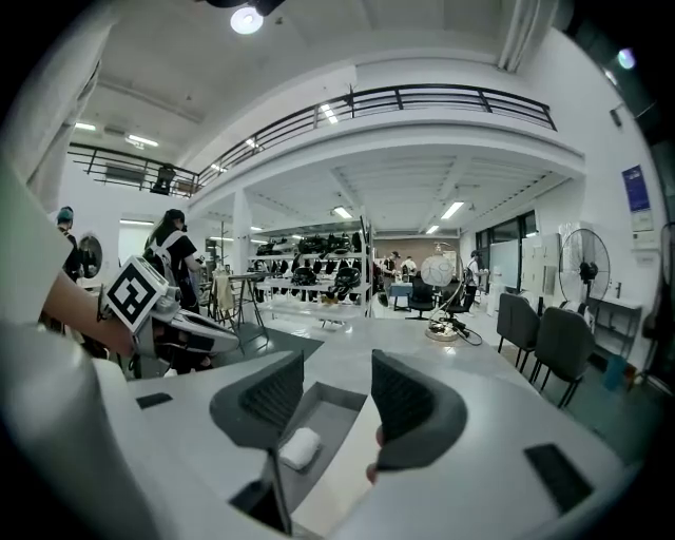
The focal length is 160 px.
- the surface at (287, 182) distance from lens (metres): 2.2
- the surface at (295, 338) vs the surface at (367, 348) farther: surface at (295, 338)
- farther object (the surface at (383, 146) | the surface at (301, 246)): surface at (301, 246)
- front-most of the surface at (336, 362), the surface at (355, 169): surface at (336, 362)
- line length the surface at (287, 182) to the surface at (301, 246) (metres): 1.1
